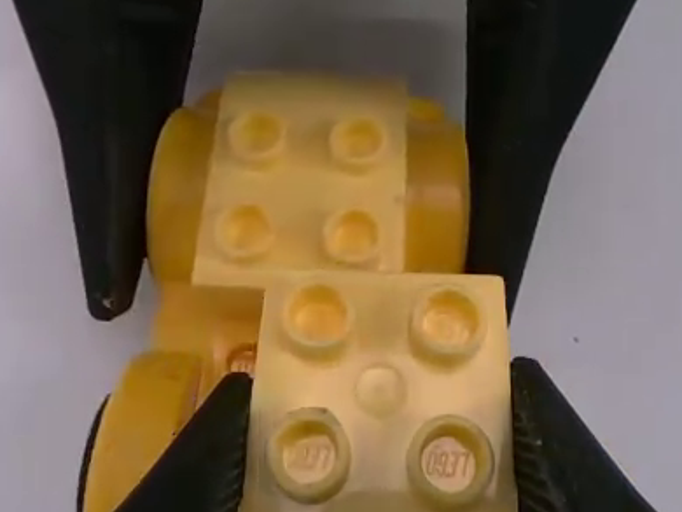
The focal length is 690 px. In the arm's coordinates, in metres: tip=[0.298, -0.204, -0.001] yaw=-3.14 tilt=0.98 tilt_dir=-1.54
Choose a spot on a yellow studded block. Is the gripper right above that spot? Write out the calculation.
Yellow studded block: at (380, 460)
Going straight down, the gripper lands at: (361, 409)
Gap right in the image ≈ 0.003 m
Gap up in the image ≈ -0.007 m
Image right, in the arm's axes = (cos(yaw), sin(yaw)) = (cos(-3.14), sin(-3.14)) = (-1.000, -0.002)
Image up, in the arm's axes = (-sin(yaw), cos(yaw)) = (0.002, -1.000)
Move = gap right * image right + gap up * image up = 0.003 * (-1.000, -0.002) + (-0.007) * (0.002, -1.000) = (-0.003, 0.007) m
Goal = tip + move = (0.298, -0.204) + (-0.003, 0.007) = (0.295, -0.197) m
Distance to move = sqrt((-0.003)^2 + 0.007^2) = 0.008 m
Lined up (within 0.02 m)? 0.008 < 0.02, so yes
